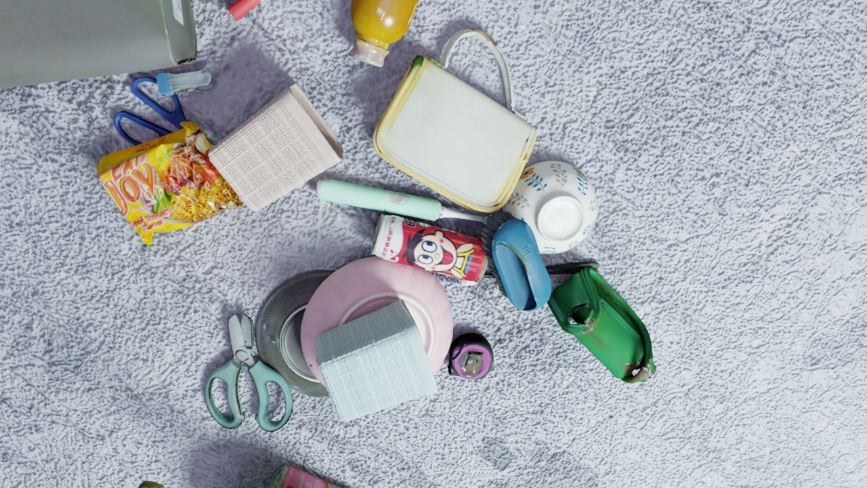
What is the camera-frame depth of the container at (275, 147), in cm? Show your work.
Opposite edges: (229, 185), (322, 118)
Real span across the view ≈ 12.2 cm
Span in the image = √((322 − 229)² + (185 − 118)²) = 115 px
Focal length ≈ 620 px
Depth = focal length × real span / span in the image = 620 × 12.2 / 115 = 65.8 cm
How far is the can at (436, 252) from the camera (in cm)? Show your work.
Opposite edges: (374, 233), (487, 263)
Real span across the view ≈ 13.8 cm
Span in the image = √((487 − 374)² + (263 − 233)²) = 117 px
Depth = focal length × real span / span in the image = 620 × 13.8 / 117 = 73.1 cm
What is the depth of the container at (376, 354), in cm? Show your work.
Opposite edges: (322, 378), (423, 344)
Real span across the view ≈ 11.8 cm
Span in the image = √((423 − 322)² + (378 − 344)²) = 107 px
Depth = focal length × real span / span in the image = 620 × 11.8 / 107 = 68.4 cm
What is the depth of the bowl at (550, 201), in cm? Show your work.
Opposite edges: (524, 169), (584, 238)
Real span across the view ≈ 10.8 cm
Span in the image = √((584 − 524)² + (238 − 169)²) = 91 px
Depth = focal length × real span / span in the image = 620 × 10.8 / 91 = 73.6 cm
